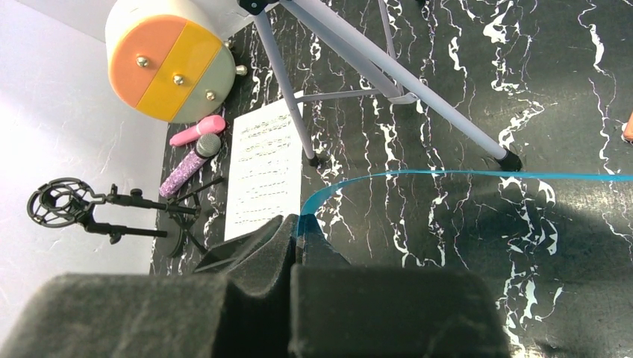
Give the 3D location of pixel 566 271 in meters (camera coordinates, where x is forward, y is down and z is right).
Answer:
(0.322, 0.090, 0.251)

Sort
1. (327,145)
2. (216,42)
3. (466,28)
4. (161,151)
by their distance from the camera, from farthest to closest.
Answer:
(161,151) → (216,42) → (327,145) → (466,28)

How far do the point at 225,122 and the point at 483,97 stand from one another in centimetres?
56.0

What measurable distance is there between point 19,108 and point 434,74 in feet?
2.884

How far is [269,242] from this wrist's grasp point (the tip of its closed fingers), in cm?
4.5

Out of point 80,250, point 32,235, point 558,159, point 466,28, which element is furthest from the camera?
point 80,250

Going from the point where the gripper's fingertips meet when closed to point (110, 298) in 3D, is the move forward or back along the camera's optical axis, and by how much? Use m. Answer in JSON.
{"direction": "back", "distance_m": 0.117}

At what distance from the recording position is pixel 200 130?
2.483ft

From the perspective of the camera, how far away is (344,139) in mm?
535

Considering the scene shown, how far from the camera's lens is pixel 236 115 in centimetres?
74.5

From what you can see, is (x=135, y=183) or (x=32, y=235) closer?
(x=32, y=235)

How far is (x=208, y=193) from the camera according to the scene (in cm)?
74.9

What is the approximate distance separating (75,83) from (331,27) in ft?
2.754

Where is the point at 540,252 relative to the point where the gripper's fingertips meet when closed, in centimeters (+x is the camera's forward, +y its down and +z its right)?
(18.9, 5.7, 24.4)

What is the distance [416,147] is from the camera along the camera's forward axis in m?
0.452

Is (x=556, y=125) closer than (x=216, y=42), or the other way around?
(x=556, y=125)

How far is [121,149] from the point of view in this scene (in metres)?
0.875

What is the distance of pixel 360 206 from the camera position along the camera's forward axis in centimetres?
48.9

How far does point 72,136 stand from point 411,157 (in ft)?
2.673

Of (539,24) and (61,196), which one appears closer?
(539,24)

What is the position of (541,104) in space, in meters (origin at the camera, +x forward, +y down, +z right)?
(0.366, -0.090, 0.257)

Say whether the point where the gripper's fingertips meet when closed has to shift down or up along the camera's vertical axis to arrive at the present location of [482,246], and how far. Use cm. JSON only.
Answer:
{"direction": "down", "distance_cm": 5.7}

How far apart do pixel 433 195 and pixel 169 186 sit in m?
0.654

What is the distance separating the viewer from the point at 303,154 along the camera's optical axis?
1.922 ft

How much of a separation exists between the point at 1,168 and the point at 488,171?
92.2 centimetres

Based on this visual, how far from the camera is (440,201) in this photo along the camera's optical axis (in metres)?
0.416

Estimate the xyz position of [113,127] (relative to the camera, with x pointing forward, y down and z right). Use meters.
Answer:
(0.870, -0.148, -0.551)
